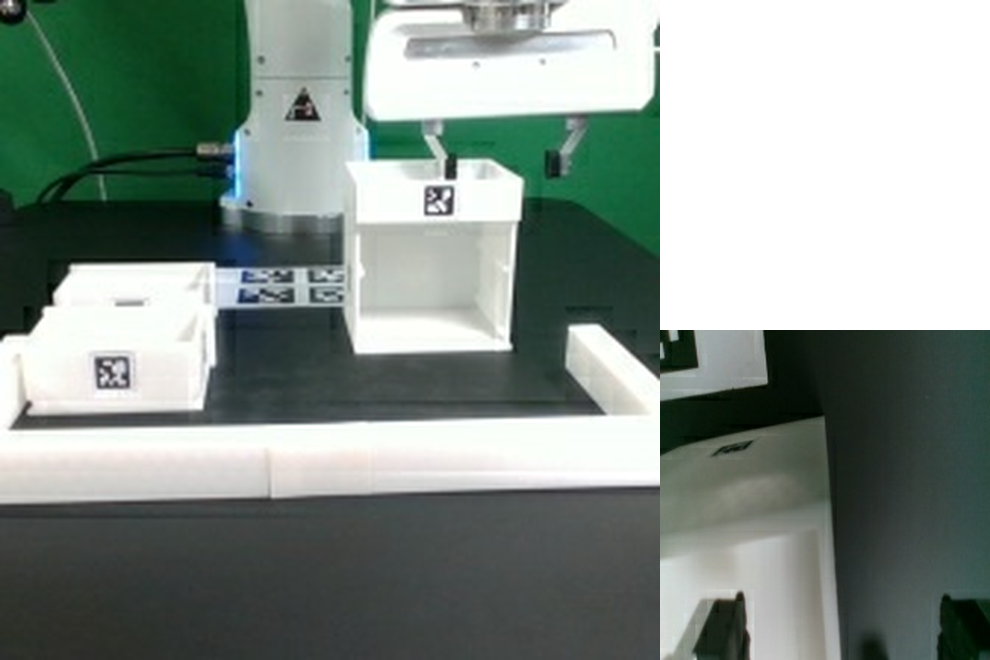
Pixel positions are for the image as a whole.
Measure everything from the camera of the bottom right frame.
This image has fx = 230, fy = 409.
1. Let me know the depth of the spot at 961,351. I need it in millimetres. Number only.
177
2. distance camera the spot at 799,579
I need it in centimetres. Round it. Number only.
20
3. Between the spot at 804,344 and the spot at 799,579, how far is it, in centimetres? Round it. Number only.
11
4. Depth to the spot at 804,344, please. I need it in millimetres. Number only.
173
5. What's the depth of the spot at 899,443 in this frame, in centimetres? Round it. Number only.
19
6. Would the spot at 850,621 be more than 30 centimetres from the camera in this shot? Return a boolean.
false
